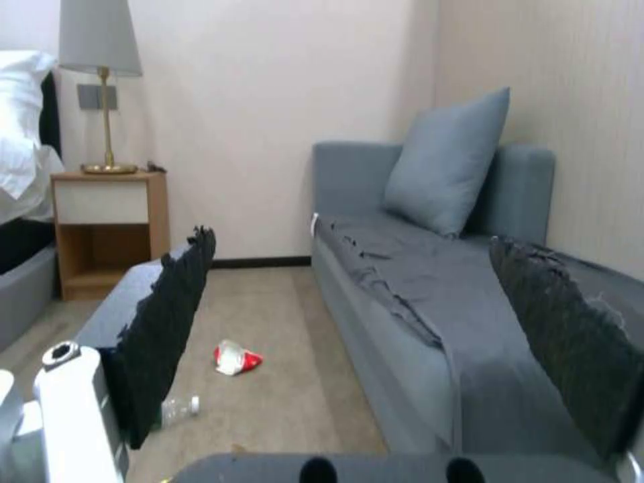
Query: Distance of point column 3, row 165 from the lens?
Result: Somewhere near 112.8 cm.
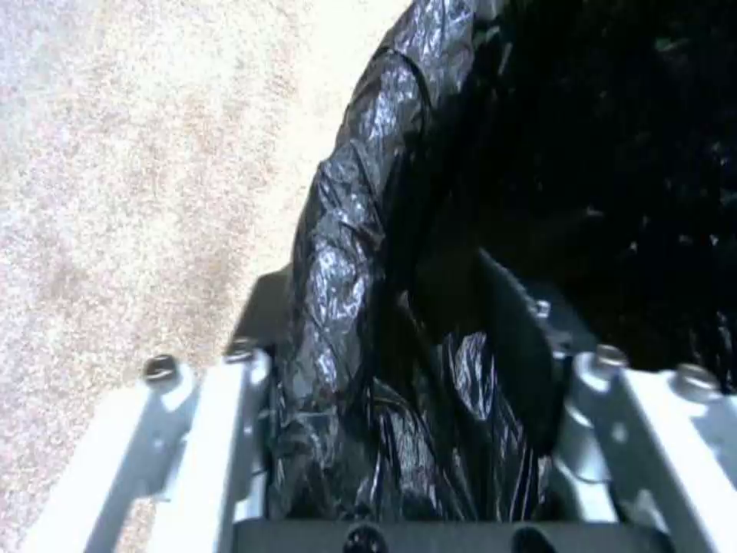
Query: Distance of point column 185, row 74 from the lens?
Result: Somewhere near 35.4 cm.
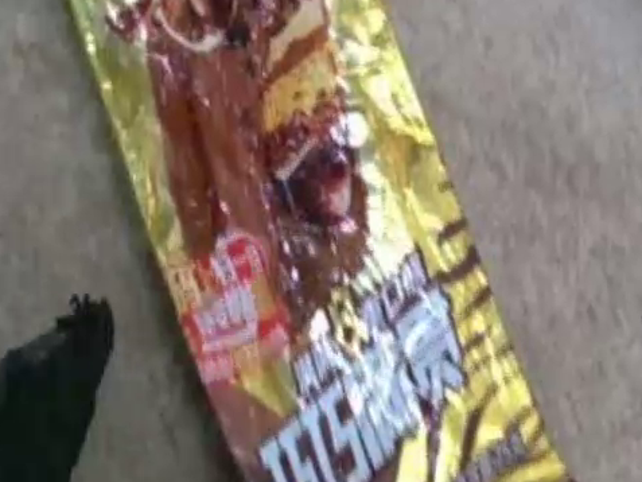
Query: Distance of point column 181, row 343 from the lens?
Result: Somewhere near 13.4 cm.
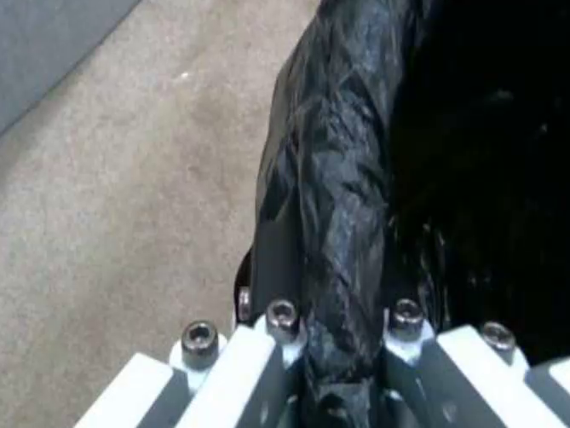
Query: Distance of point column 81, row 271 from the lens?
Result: Somewhere near 44.9 cm.
